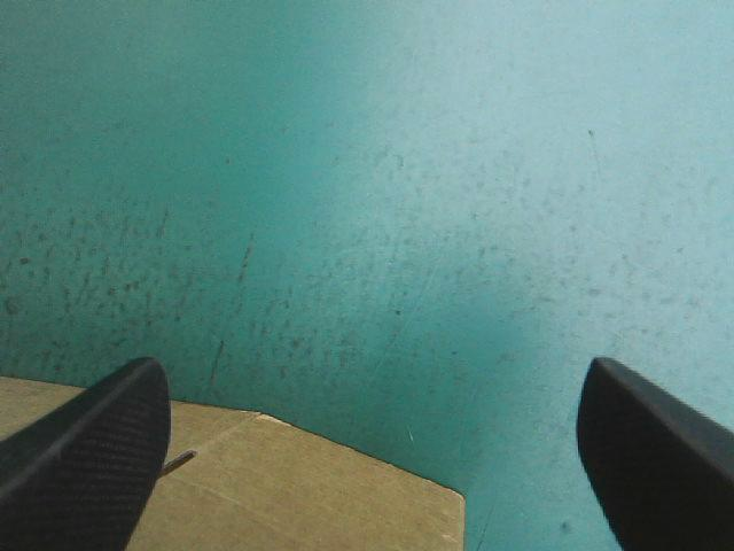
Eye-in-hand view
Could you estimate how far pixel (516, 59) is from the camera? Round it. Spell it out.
twenty-six centimetres
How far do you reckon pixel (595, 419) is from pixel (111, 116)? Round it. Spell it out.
twenty-seven centimetres
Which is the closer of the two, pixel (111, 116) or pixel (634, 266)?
pixel (634, 266)
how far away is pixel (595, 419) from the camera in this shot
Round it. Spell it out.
eleven centimetres
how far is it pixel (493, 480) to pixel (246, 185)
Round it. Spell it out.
eighteen centimetres
